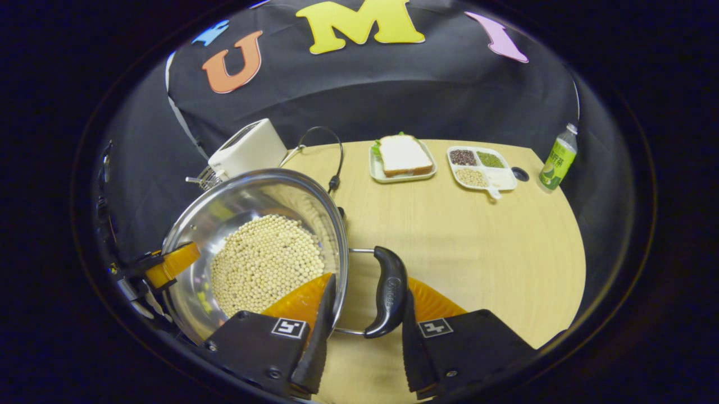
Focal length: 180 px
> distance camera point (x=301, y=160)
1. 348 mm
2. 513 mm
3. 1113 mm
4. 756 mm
2.
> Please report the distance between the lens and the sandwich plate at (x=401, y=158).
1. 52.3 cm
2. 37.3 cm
2.
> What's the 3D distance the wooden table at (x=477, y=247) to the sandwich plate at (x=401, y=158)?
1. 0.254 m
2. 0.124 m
1.
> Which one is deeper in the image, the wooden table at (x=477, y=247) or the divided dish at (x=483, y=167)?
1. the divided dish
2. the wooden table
1.
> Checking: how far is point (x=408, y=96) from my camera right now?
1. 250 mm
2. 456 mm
2.
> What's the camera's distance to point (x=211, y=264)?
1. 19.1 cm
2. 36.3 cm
1.
